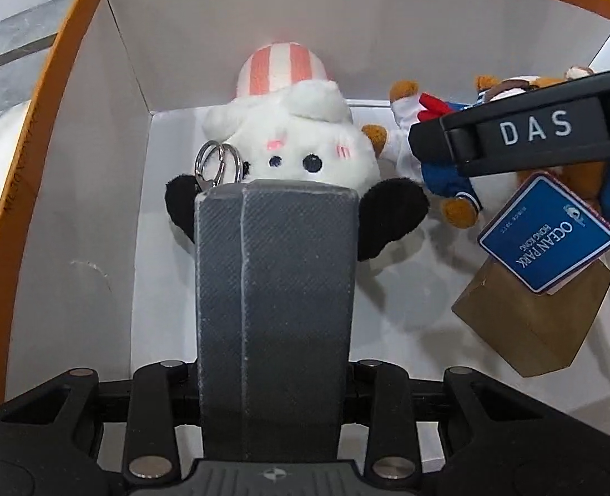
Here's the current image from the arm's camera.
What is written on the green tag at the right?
The tag is blue, and it reads Ocean Park Hong Kong.
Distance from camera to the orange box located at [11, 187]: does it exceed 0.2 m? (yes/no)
no
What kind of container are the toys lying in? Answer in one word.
Box
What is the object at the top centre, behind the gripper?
It is a white plush toy animal with black arms and a striped hat.
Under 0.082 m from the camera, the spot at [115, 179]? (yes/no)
no
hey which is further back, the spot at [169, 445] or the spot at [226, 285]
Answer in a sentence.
The more distant is the spot at [226, 285].
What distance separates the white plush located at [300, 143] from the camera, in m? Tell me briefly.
Around 0.152 m.
